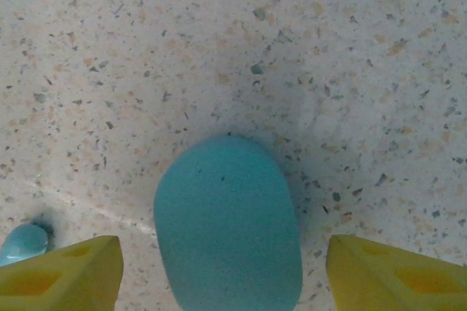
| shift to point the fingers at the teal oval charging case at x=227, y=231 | right: 0.001 m, up: 0.009 m |
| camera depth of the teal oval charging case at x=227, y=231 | 0.087 m |
